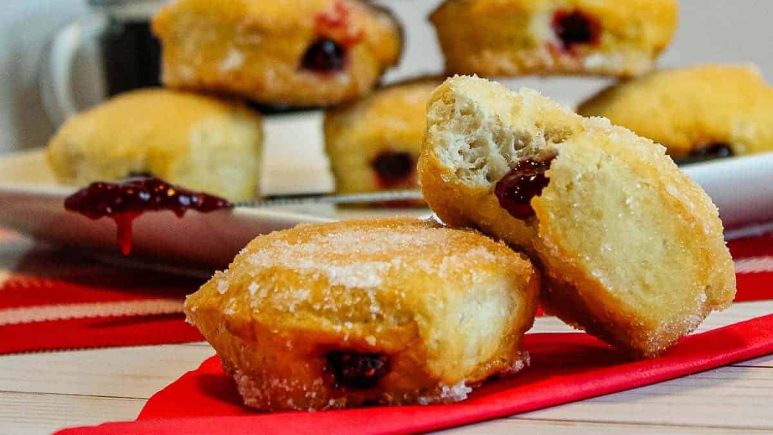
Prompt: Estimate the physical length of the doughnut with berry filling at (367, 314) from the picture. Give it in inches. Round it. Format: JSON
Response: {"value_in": 3}

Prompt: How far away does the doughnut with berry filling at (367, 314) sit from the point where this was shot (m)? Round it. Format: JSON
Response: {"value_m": 0.28}

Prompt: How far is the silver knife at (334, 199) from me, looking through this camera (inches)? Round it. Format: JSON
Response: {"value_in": 17}

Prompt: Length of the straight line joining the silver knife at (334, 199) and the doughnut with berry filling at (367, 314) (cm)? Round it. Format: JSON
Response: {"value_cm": 15}

